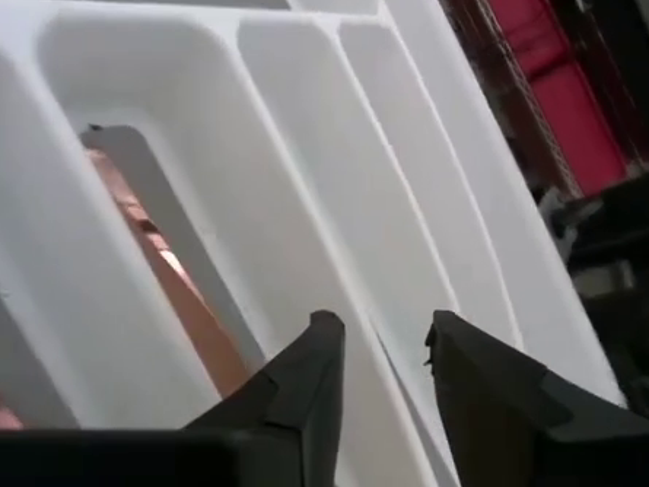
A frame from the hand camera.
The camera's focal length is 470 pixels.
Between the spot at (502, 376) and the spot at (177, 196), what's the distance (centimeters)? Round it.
12 cm
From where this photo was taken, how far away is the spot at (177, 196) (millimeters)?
157 mm
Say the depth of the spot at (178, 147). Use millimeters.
161 mm
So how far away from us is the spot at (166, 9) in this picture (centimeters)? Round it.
12 cm
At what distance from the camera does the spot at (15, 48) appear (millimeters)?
93 mm
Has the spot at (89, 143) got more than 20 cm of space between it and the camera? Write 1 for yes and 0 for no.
0
